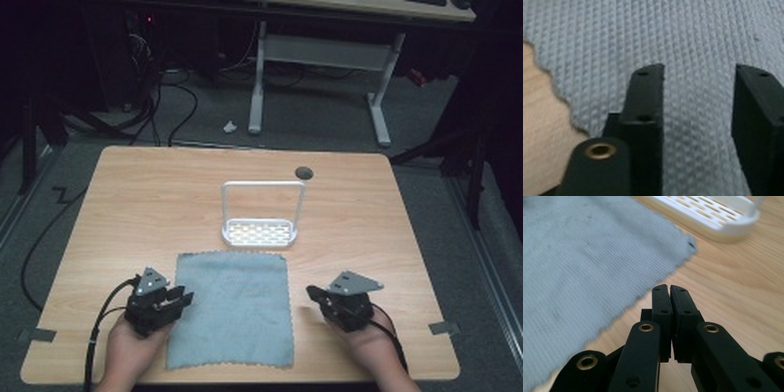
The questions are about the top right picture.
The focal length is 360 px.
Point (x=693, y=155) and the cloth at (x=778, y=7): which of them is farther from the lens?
cloth at (x=778, y=7)
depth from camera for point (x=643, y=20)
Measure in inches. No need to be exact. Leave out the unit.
6
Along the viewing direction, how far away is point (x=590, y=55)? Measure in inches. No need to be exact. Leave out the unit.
5
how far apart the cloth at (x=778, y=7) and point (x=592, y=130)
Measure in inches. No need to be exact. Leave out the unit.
4
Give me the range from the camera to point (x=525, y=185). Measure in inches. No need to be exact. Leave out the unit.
4
